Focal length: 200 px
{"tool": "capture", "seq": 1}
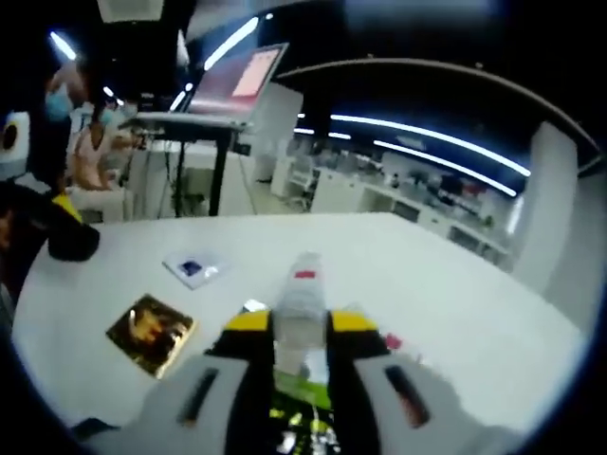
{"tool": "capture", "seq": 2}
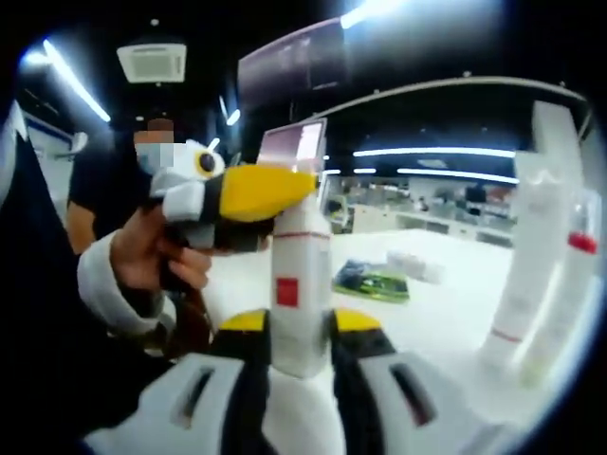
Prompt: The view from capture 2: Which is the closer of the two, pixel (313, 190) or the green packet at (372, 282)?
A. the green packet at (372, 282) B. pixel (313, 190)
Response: B

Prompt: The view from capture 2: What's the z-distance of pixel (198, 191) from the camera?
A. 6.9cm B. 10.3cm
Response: B

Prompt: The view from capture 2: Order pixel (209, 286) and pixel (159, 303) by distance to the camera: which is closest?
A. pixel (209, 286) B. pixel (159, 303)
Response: B

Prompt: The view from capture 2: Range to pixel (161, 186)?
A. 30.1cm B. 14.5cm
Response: B

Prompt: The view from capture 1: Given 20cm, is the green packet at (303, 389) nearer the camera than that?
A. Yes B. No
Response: A

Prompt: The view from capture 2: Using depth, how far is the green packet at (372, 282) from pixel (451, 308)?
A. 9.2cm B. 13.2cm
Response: B

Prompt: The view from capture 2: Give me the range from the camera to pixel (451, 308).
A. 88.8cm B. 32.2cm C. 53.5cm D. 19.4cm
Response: D

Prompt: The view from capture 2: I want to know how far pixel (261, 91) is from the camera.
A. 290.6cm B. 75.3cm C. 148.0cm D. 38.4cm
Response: B

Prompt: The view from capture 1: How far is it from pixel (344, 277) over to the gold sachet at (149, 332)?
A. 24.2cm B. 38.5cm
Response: A

